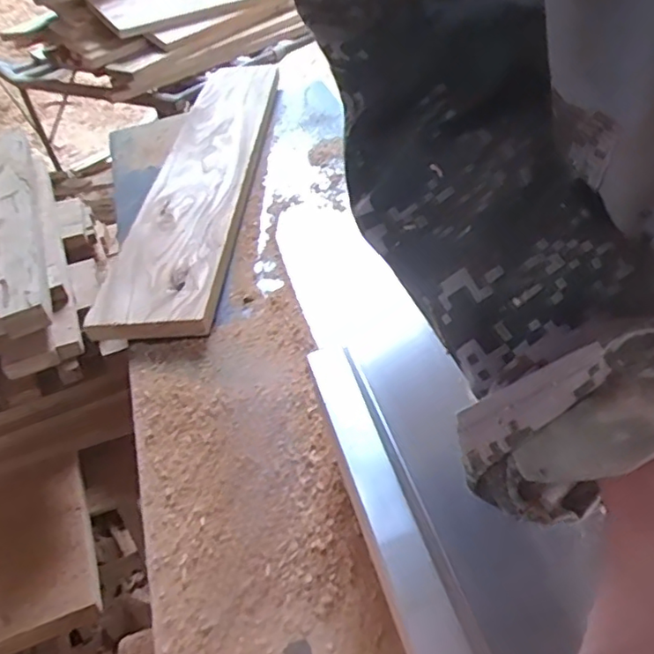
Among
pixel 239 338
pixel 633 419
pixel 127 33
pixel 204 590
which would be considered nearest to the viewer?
pixel 633 419

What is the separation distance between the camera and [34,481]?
76.5 cm

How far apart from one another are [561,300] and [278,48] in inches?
50.89

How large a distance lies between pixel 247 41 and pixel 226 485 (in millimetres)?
1168

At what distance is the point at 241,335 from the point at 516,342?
13.19 inches

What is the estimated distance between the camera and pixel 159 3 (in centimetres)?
131.4

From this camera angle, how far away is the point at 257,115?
0.780m

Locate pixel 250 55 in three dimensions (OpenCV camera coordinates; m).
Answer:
(-0.166, -0.589, 1.301)

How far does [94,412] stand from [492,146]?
684 mm

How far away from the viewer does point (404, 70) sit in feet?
0.895

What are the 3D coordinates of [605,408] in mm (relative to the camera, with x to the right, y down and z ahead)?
(102, 30, 219)

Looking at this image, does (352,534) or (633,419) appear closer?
(633,419)

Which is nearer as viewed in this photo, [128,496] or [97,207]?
[128,496]

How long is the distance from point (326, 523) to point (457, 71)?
0.288 meters

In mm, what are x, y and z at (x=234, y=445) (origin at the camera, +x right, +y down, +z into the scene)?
(-72, 91, 462)

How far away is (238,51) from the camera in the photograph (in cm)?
134.8

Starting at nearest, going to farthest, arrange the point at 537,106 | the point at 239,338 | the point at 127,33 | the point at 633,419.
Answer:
the point at 633,419 → the point at 537,106 → the point at 239,338 → the point at 127,33

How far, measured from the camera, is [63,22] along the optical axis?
1.321m

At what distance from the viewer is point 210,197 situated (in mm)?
668

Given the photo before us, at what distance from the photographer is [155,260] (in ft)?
1.964

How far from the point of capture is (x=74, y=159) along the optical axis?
2.112 metres

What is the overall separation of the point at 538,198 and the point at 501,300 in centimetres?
4.6

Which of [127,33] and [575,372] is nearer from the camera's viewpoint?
[575,372]
